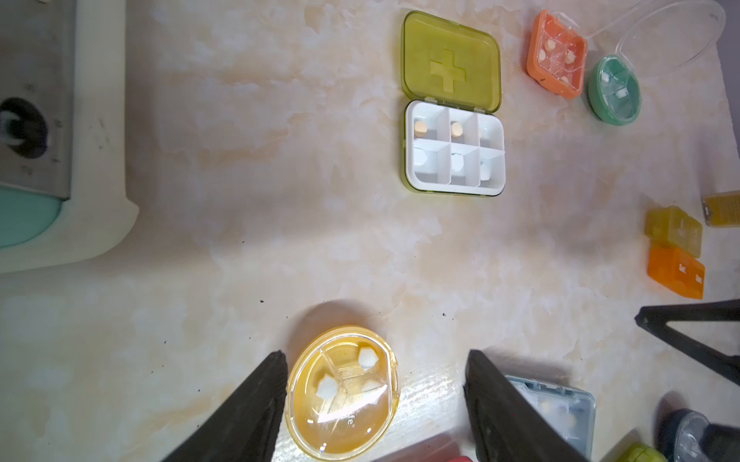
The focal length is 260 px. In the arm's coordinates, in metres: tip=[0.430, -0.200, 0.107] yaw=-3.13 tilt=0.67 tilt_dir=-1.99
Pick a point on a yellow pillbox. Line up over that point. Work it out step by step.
Yellow pillbox: pixel (344, 394)
Spot straight below the gripper: (329, 319)
Error right in the image ≈ 0.010 m
Error up in the image ≈ -0.043 m
Image right, in the arm's axes = (cos(yaw), sin(yaw)) = (cos(-3.13), sin(-3.13)) = (-1.000, -0.012)
Image up, in the arm's axes = (-sin(yaw), cos(yaw)) = (0.012, -1.000)
Move = error right × image right + error up × image up = 0.010 × (-1.000, -0.012) + (-0.043) × (0.012, -1.000) = (-0.011, 0.043) m
Goal = tip + move = (0.430, -0.200) + (-0.011, 0.043) = (0.419, -0.157) m
Length of the move = √((-0.011)² + 0.043²) = 0.044 m
Already lined up (within 0.02 m)? 0.044 ≥ 0.02, so no
